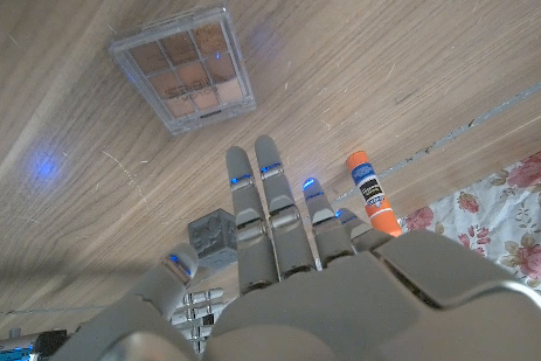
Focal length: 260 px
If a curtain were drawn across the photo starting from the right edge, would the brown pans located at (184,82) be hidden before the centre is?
no
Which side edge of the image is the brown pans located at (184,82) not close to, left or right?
right
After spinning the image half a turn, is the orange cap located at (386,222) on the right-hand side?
no
